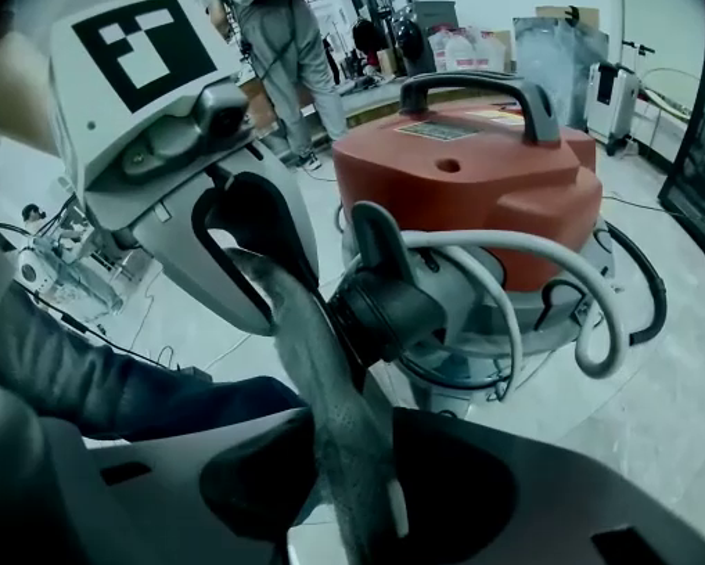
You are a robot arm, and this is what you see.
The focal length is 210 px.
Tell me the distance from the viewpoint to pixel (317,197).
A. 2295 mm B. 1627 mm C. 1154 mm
C
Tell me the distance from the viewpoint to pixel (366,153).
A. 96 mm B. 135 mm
B
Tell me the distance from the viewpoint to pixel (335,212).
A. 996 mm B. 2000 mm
A
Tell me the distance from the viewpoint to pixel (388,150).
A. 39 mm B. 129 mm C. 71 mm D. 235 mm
B
